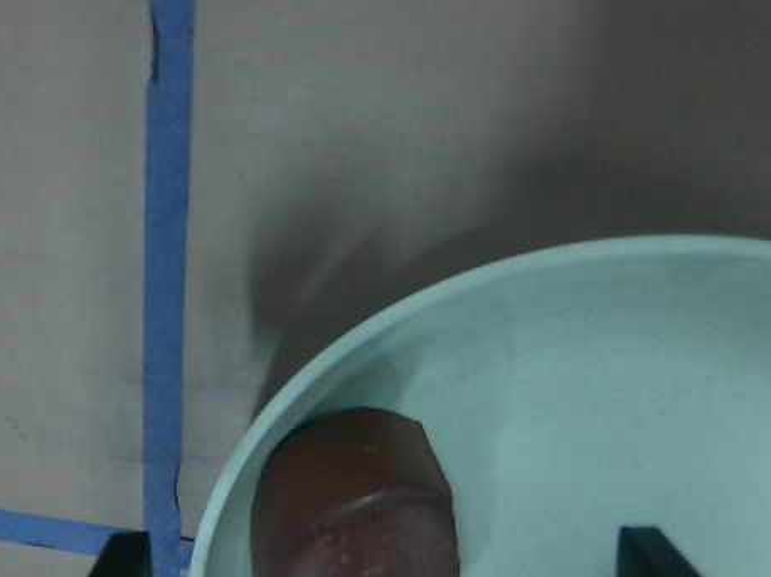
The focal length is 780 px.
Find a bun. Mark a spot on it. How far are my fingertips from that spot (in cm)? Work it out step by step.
Where the fingertips would meet: pixel (379, 549), depth ≈ 16.0 cm
Bun: pixel (357, 530), depth ≈ 14.6 cm
Ahead = object depth - fingertip depth = 14.6 - 16.0 = -1.4 cm
Right of the fingertips ≈ -0.5 cm
Down from the fingertips ≈ -0.9 cm
Total distance = √(ahead² + right² + down²) = √((-1.4)² + (-0.5)² + (-0.9)²) = 1.7 cm
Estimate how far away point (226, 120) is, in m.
0.168
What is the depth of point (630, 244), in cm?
13.7
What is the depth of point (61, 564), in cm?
21.2
